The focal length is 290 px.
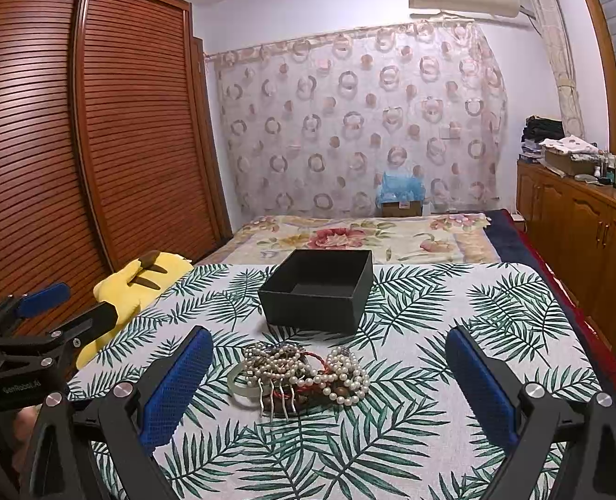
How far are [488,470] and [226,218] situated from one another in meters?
2.51

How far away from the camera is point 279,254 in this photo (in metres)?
1.31

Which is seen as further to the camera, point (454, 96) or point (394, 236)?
point (454, 96)

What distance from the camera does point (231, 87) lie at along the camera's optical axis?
2110mm

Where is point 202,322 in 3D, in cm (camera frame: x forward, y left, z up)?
(42.1, 16.7, -11.3)

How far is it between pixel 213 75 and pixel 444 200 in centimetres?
224.0

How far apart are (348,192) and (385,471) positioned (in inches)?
86.00

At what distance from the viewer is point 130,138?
928 mm

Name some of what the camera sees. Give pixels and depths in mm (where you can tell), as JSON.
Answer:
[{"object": "hair comb", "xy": [280, 399], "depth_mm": 251}, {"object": "box", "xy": [319, 290]}]

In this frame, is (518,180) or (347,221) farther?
(518,180)

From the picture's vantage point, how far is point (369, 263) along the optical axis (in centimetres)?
41.0

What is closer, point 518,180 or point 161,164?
point 161,164

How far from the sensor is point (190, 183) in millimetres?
1328

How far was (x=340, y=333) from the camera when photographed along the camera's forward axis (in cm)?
35.3

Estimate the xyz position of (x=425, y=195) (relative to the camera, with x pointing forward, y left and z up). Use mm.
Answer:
(2069, -905, 427)

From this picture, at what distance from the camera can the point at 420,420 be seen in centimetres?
21.4

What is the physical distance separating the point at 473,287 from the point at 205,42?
2812mm

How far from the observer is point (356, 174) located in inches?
85.68
